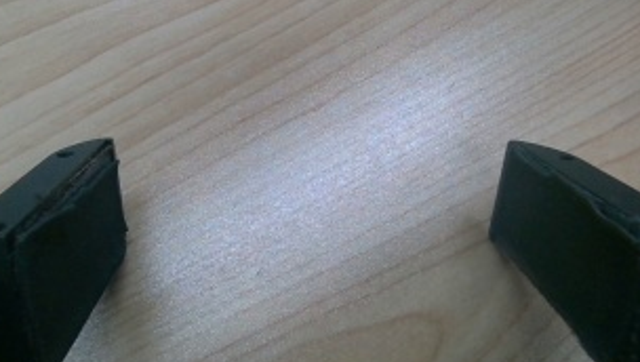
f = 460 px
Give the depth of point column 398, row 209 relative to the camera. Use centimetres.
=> 11 cm
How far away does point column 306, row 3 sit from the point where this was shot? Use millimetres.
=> 131 mm
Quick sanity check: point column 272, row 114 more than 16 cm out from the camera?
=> No
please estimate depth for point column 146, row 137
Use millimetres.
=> 110 mm
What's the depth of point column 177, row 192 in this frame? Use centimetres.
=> 11 cm
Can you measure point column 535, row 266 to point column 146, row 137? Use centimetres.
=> 9 cm
